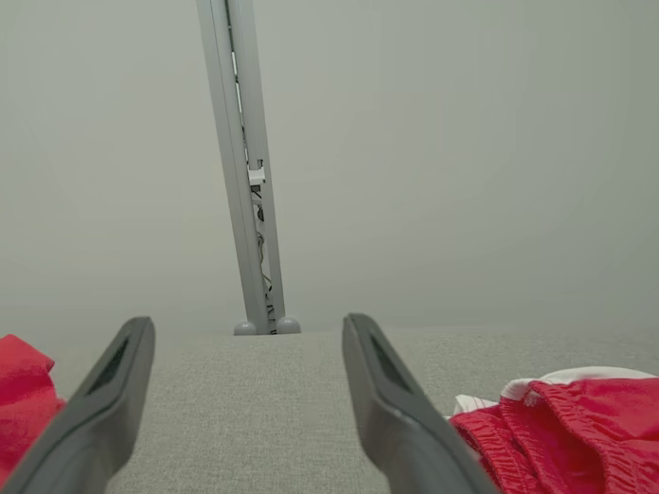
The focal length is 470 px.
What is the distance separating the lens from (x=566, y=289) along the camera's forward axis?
74.2 centimetres

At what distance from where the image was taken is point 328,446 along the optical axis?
0.305m

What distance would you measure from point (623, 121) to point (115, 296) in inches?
29.70

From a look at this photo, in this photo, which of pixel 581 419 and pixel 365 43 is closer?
pixel 581 419

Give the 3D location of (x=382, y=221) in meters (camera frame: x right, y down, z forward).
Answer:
(0.073, -0.036, 0.705)

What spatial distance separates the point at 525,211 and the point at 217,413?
53.1cm

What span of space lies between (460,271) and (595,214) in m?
0.186

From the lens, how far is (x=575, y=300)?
748mm

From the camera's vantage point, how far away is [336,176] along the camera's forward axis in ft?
2.235

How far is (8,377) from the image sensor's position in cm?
22.6

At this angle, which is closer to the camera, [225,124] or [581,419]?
[581,419]

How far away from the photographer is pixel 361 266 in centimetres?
72.9

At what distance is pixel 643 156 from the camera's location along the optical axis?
675 mm

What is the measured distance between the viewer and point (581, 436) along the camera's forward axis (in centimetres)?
24.4

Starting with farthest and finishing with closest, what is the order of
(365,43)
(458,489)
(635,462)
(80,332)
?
(80,332), (365,43), (635,462), (458,489)

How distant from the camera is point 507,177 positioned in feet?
2.244

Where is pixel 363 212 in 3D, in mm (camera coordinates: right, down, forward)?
(46, -50, 699)

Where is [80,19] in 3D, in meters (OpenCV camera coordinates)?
(-0.332, -0.310, 0.582)

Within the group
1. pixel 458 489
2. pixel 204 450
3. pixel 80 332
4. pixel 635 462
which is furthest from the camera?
pixel 80 332

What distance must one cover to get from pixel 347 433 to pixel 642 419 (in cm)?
16.2

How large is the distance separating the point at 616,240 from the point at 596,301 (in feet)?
0.305

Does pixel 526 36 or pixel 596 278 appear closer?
pixel 526 36

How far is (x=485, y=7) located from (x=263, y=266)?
0.450m
